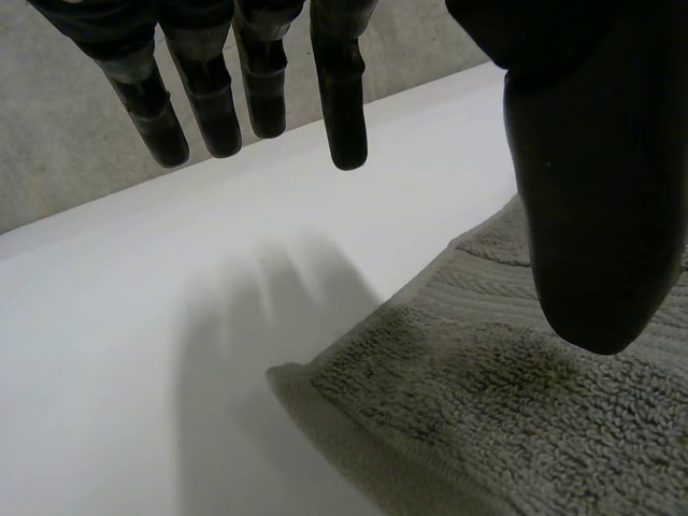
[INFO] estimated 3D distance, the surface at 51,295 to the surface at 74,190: 305 millimeters
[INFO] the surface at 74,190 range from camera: 540 millimeters
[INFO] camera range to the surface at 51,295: 295 millimeters
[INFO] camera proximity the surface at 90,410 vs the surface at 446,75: the surface at 90,410
